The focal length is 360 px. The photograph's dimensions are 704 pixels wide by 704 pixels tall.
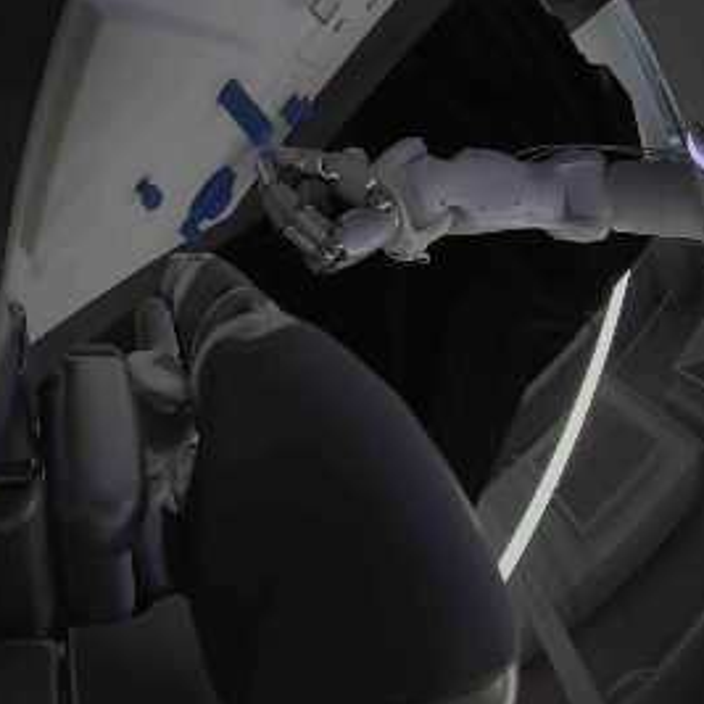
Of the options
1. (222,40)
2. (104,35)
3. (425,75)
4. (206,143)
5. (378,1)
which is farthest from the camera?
(425,75)

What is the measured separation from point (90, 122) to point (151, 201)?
0.07m

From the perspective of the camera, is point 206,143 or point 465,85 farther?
point 465,85

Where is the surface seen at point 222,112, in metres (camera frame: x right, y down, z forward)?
(-0.078, -0.129, 0.205)

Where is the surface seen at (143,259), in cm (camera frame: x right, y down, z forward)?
(-19.5, -7.4, 29.5)

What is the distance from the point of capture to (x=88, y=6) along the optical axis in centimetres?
7.0

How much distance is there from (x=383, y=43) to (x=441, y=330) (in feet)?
2.69

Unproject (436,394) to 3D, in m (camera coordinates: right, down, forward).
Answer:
(0.291, 0.112, 1.227)

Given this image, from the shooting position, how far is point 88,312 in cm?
26.6

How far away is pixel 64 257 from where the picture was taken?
0.16 m

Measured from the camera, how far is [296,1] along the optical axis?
187mm

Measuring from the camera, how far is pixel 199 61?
13.8 centimetres

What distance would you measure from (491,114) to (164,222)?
1416 mm

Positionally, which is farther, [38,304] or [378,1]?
[378,1]

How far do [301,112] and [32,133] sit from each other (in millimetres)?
272

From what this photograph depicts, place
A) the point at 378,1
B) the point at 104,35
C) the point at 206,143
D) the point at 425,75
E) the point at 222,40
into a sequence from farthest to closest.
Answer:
the point at 425,75
the point at 378,1
the point at 206,143
the point at 222,40
the point at 104,35

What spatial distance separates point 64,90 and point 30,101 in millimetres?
17

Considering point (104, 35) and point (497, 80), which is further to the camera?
point (497, 80)

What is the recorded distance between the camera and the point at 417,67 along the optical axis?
116.8 cm

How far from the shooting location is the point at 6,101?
69 mm

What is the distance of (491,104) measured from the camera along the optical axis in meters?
1.29

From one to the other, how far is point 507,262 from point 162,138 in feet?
4.40

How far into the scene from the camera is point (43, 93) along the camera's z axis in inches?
3.13
